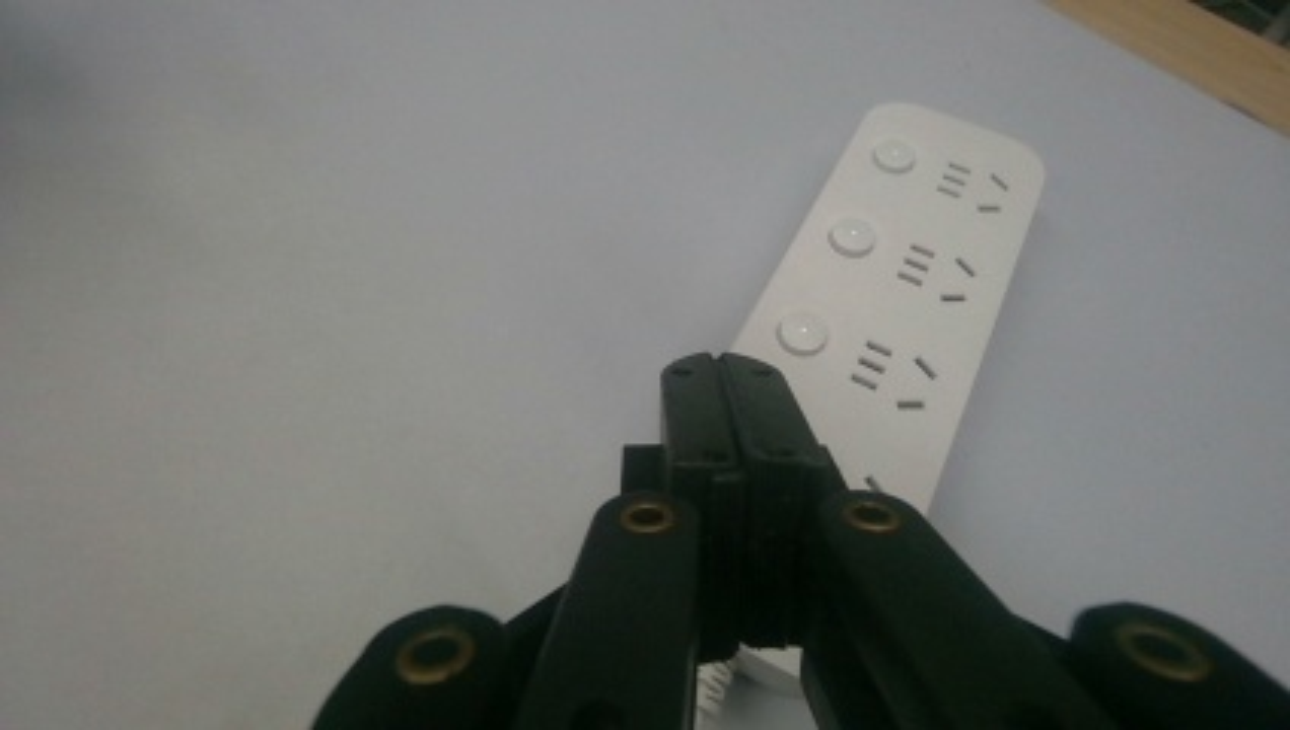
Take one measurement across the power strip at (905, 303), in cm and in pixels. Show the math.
True size ≈ 6.5 cm
Edges: (784, 260), (990, 334)
Apparent size = √((990 - 784)² + (334 - 260)²) = 219 px
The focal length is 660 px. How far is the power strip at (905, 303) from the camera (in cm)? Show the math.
Depth = focal length · true size / apparent size = 660 · 6.5 / 219 = 19.6 cm
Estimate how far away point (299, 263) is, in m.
0.247
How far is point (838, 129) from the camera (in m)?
0.284
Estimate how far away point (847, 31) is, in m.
0.318
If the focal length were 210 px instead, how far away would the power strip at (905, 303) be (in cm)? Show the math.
Depth = focal length · true size / apparent size = 210 · 6.5 / 219 = 6.2 cm
